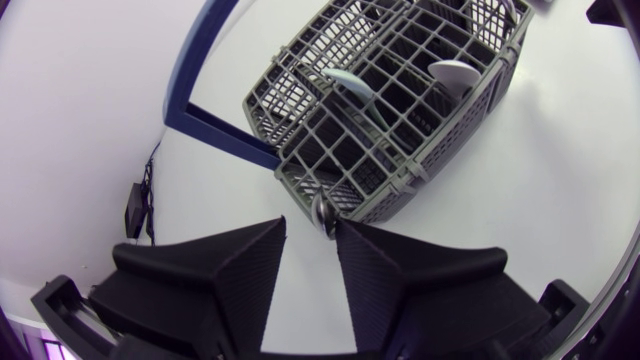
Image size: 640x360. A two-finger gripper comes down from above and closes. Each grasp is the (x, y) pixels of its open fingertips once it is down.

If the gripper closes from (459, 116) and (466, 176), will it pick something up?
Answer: No

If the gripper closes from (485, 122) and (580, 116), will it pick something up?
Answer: No

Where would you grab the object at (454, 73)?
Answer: [[397, 89], [511, 79]]

